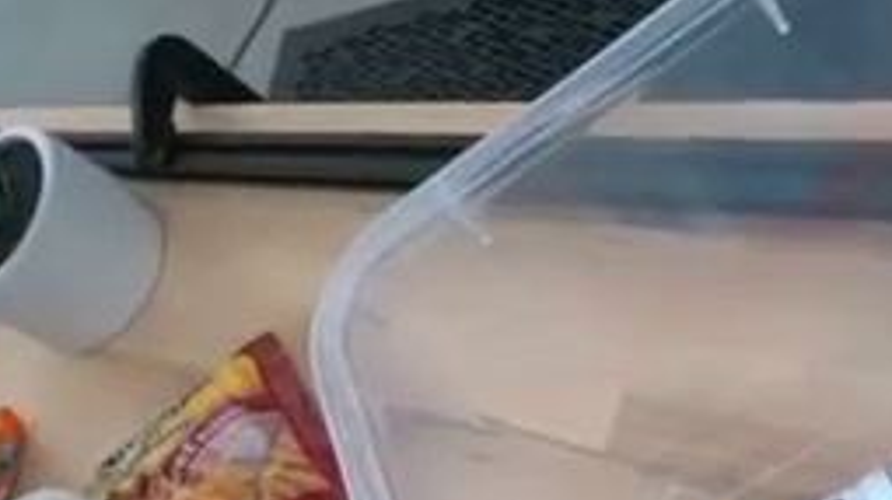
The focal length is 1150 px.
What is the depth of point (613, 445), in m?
0.415
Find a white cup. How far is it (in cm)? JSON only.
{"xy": [68, 246], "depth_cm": 55.9}
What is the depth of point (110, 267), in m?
0.579
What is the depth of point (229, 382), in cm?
49.5
